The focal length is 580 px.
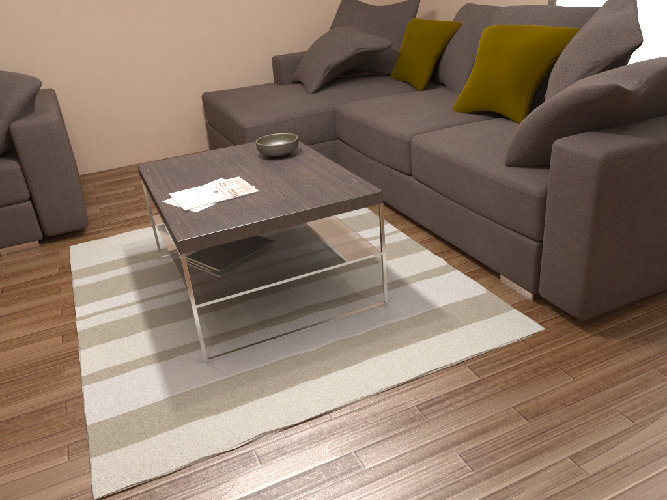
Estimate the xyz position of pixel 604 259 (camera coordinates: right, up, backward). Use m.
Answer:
(1.04, -0.04, -2.21)

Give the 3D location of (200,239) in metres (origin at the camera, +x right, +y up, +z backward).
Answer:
(-0.49, 0.04, -2.15)

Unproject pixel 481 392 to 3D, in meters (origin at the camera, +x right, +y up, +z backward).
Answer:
(0.53, -0.51, -2.08)

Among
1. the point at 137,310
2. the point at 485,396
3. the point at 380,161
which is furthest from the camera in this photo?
the point at 380,161

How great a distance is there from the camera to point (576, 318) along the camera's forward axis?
2330 millimetres

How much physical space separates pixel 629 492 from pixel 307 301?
151 centimetres

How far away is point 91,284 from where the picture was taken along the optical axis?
3.05m

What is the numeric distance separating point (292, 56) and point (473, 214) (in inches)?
105

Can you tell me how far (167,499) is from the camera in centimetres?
177

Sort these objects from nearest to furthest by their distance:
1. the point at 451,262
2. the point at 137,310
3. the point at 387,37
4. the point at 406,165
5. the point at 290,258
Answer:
the point at 290,258
the point at 137,310
the point at 451,262
the point at 406,165
the point at 387,37

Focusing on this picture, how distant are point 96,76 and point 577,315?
4047 millimetres

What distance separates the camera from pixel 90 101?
4686mm

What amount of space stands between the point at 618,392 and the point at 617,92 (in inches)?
41.4

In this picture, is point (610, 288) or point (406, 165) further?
point (406, 165)

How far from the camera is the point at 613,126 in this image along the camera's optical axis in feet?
7.49

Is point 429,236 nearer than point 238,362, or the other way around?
point 238,362

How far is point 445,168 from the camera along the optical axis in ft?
9.48

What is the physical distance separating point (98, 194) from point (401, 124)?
2423mm

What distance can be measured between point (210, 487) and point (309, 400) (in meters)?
0.47

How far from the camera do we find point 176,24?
4.73 metres

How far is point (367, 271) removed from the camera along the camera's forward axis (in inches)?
116

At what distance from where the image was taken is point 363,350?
234cm
